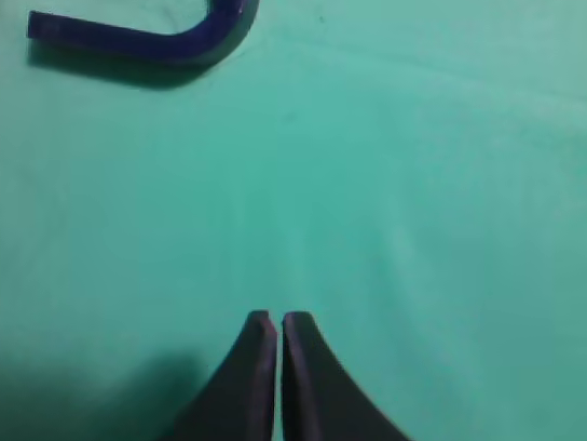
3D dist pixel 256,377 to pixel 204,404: 11 mm
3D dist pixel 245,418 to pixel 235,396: 6 mm
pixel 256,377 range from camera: 87 mm
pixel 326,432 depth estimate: 72 mm
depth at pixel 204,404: 80 mm
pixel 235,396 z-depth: 81 mm
